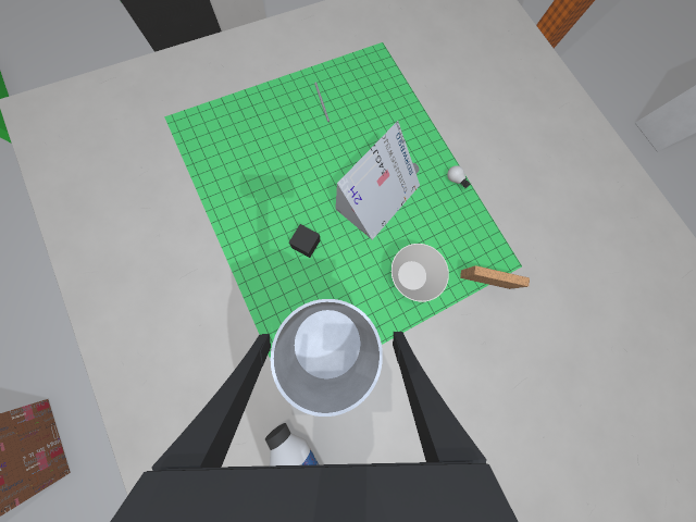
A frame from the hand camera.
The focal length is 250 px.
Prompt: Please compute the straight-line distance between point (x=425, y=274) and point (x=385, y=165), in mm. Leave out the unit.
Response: 181

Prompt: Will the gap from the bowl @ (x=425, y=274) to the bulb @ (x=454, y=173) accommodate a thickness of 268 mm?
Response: No.

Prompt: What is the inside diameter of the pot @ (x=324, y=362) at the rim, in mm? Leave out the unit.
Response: 115

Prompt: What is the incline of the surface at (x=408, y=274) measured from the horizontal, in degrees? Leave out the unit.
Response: 0

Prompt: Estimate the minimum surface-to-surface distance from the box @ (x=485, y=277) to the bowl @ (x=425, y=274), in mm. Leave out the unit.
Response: 38

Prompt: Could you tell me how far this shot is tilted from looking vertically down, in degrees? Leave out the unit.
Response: 12

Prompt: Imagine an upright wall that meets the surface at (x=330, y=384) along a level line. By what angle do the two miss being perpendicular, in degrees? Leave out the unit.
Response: 84

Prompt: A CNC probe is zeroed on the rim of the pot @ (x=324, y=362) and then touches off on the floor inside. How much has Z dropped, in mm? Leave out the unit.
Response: 105

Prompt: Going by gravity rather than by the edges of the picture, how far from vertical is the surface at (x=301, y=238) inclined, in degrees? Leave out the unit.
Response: 90

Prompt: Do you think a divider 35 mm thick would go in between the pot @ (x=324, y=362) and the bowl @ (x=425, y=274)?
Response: Yes.

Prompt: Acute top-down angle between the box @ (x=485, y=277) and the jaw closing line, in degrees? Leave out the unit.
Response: 13

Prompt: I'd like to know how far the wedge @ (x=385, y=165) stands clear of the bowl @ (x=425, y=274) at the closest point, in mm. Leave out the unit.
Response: 57

